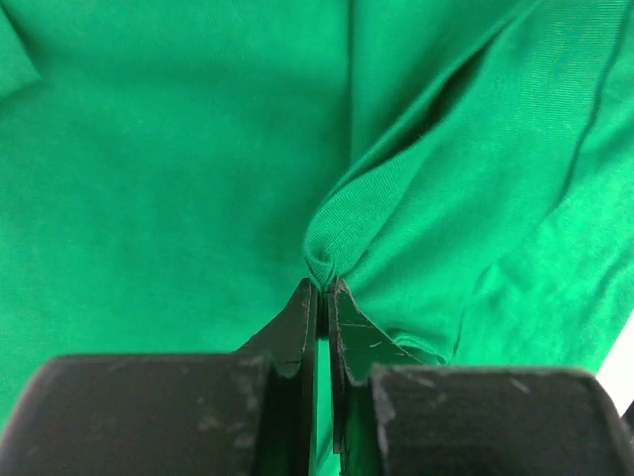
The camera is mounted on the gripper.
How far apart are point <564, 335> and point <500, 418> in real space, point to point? approximately 226 millimeters
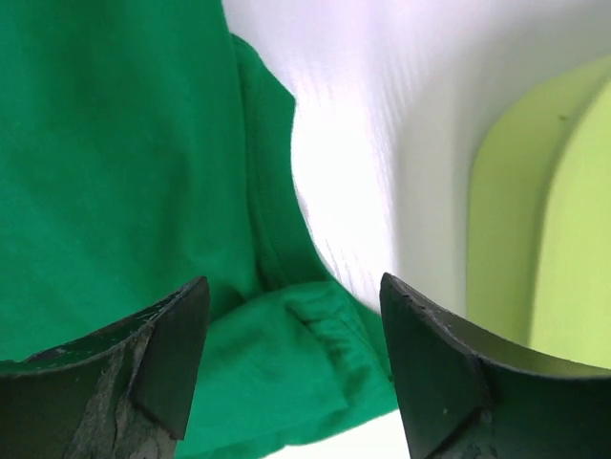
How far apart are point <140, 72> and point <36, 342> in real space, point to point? approximately 142 millimeters
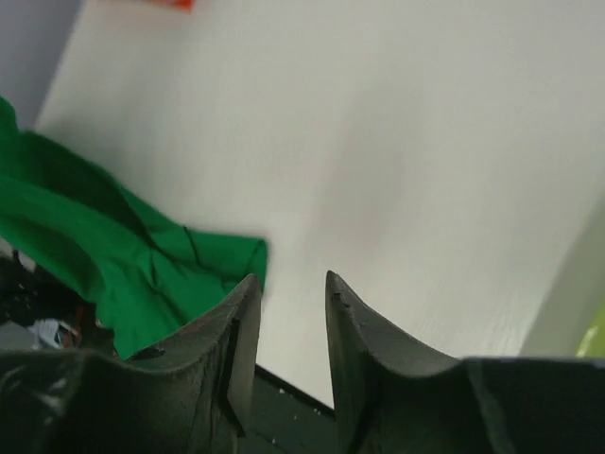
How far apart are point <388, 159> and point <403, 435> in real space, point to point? approximately 404 millimeters
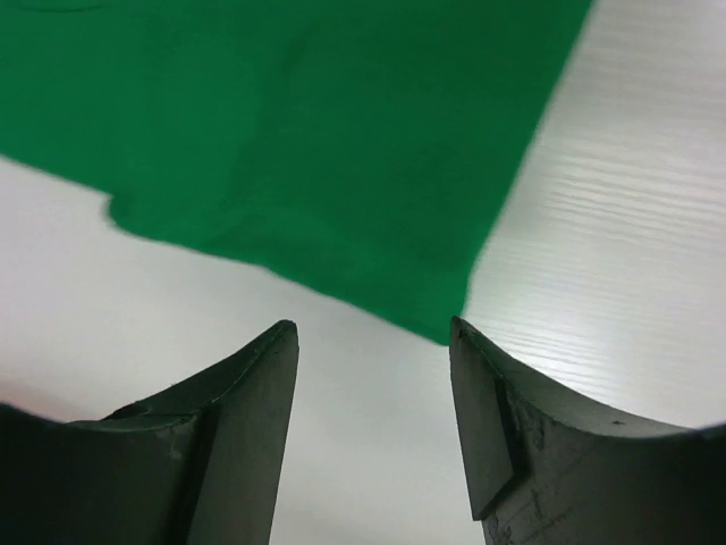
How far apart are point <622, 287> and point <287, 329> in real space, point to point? approximately 156 millimeters
